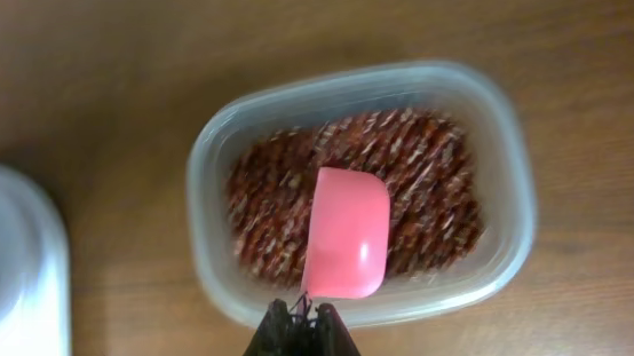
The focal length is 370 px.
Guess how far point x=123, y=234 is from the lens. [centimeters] Approximately 27 centimeters.
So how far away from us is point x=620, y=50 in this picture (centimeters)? 24 centimeters, roughly.
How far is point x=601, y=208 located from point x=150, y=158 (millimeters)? approx 302 millimeters
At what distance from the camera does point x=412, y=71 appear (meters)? 0.18 meters, roughly.
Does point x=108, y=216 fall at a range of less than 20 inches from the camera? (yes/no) Yes.
